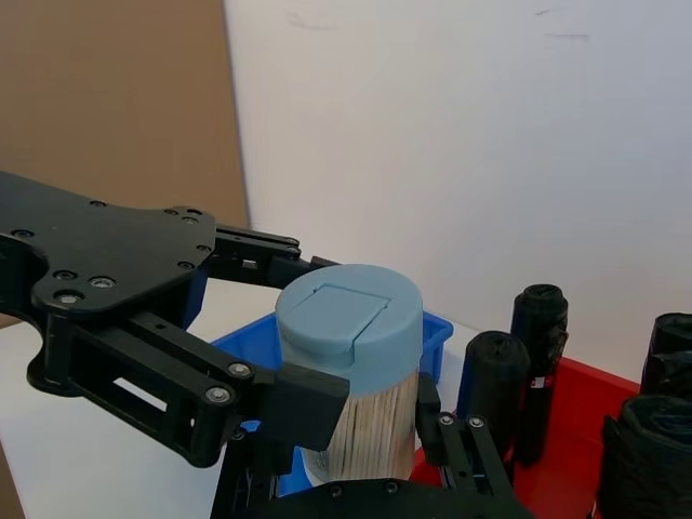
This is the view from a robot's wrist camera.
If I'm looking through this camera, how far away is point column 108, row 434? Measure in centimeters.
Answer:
42.7 cm
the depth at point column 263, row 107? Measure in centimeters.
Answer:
74.4 cm
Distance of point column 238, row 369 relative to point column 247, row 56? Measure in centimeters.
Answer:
74.6 cm
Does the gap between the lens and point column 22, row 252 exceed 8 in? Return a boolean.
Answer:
false
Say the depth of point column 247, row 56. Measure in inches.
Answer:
28.8 in
